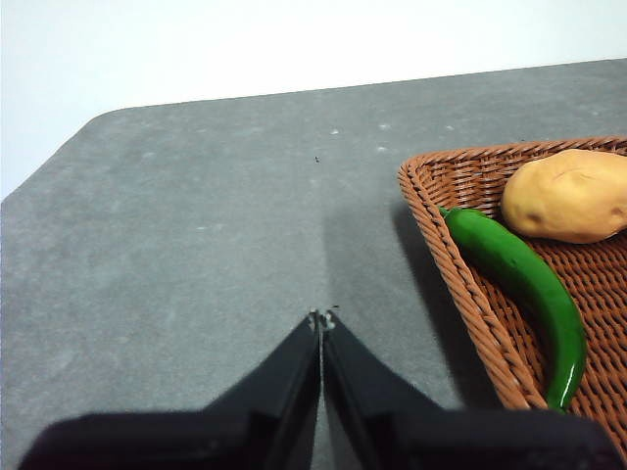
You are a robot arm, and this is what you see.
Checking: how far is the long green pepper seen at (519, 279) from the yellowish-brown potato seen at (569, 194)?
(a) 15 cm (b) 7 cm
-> (b) 7 cm
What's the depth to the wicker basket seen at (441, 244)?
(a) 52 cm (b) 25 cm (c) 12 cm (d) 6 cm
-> (b) 25 cm
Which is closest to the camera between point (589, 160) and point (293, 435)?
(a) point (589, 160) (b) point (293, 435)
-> (b) point (293, 435)
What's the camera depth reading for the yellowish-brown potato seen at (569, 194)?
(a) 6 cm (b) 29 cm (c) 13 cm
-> (b) 29 cm
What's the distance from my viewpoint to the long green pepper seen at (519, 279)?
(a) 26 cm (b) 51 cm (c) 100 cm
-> (a) 26 cm
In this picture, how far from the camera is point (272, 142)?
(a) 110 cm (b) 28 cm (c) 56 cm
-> (c) 56 cm
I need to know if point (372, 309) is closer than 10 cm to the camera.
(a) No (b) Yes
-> (a) No
